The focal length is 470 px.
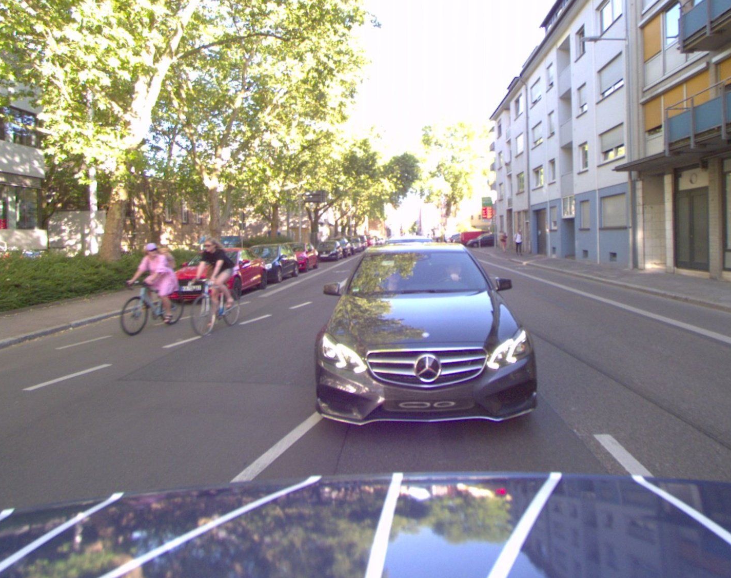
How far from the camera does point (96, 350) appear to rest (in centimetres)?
823

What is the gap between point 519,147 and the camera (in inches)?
1326

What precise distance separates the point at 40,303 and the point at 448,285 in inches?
423

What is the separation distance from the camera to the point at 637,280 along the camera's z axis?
14.4 meters

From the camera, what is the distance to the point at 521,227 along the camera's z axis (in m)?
34.5

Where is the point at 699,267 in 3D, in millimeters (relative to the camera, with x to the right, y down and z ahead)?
(9975, -651, 13115)

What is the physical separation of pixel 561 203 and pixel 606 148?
616 centimetres

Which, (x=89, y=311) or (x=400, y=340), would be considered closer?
(x=400, y=340)

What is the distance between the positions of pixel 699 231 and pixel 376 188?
2075 inches

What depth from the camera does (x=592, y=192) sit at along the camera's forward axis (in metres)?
20.4

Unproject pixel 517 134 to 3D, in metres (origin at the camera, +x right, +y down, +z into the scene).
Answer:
(11.83, -11.85, 34.04)

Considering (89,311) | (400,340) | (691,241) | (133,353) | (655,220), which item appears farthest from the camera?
(655,220)

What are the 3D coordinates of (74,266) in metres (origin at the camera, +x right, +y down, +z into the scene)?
(-8.71, -0.77, 14.87)

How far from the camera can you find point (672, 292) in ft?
38.1

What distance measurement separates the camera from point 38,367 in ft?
24.3

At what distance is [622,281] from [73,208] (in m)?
44.7

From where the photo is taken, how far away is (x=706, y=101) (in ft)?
40.0

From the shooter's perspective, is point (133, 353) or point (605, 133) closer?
point (133, 353)

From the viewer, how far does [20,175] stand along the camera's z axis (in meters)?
27.3

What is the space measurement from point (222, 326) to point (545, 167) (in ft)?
80.8

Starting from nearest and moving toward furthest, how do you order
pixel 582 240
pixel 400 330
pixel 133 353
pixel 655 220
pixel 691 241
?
pixel 400 330 < pixel 133 353 < pixel 691 241 < pixel 655 220 < pixel 582 240

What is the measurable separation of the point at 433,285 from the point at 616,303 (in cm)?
649

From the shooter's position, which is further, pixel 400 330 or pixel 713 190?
pixel 713 190
